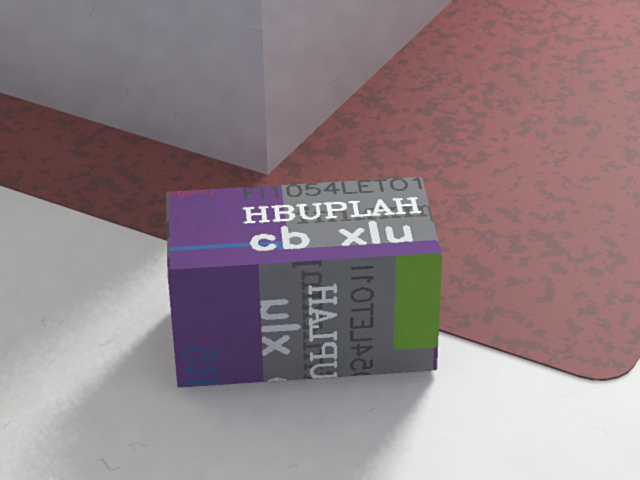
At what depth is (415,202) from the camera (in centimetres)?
46.2

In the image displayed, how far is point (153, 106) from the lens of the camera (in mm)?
567

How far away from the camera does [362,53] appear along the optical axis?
59.9 cm

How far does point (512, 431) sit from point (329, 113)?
0.18 meters

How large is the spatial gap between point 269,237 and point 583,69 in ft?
0.72

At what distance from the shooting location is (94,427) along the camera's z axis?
1.476 ft

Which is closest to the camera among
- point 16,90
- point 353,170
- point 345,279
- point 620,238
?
point 345,279

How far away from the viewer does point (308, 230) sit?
0.45m

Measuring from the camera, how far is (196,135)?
564 mm

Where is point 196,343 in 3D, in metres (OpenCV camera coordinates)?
(-0.037, 0.031, 0.452)

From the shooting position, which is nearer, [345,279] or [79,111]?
[345,279]

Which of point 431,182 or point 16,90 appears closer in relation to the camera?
point 431,182

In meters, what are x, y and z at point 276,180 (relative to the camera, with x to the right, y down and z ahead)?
(-0.016, -0.022, 0.553)

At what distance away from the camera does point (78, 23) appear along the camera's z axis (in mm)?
564

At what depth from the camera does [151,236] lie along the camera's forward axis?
1.730 feet

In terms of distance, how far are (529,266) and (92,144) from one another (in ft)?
0.57

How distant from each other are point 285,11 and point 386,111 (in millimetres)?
76
